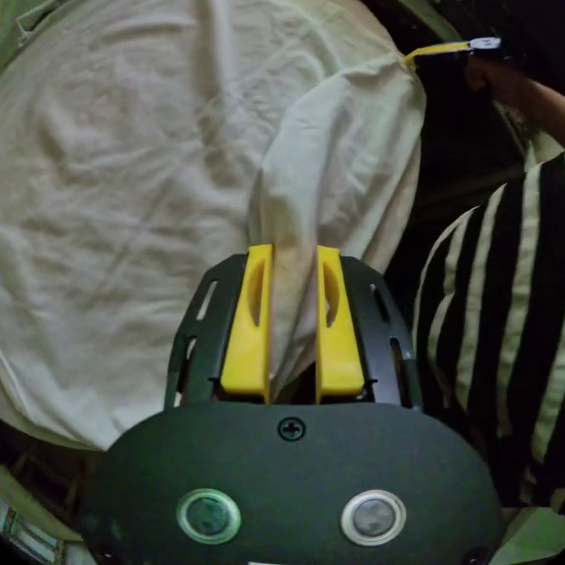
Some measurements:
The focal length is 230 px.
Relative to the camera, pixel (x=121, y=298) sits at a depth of 139 millimetres.
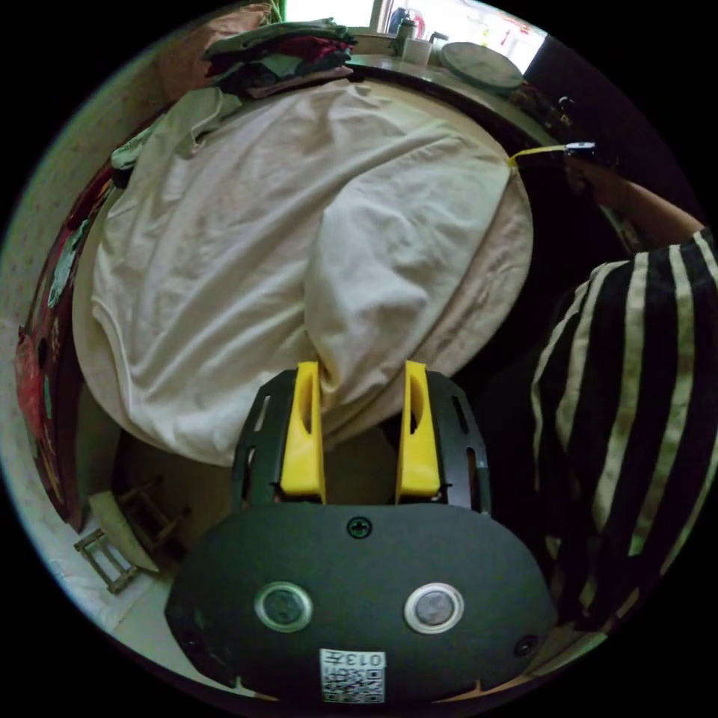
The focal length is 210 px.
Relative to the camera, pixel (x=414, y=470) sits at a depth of 67 millimetres.
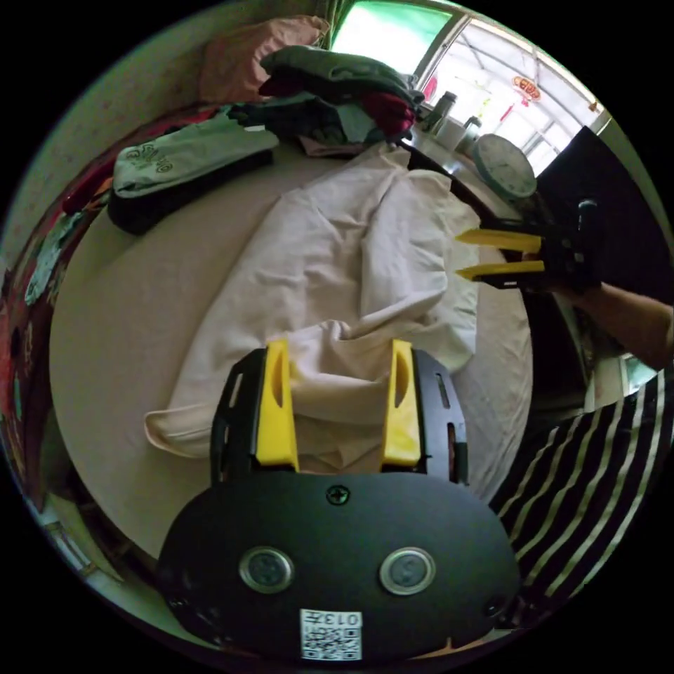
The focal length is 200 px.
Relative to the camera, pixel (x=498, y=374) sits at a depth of 260 millimetres.
